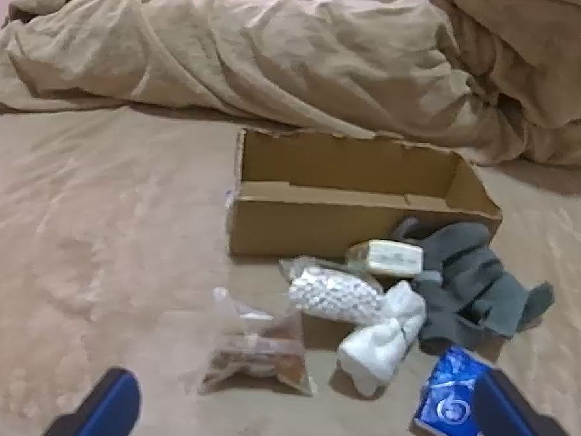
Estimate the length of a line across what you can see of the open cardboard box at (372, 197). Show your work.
True size ≈ 26.9 cm
Edge pixels: (235, 195), (493, 200)
Size in pixels = sqrt((493 - 235)^2 + (200 - 195)^2) = 258 px
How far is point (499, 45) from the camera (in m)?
0.474
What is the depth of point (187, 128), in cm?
52.3
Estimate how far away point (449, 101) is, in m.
0.507
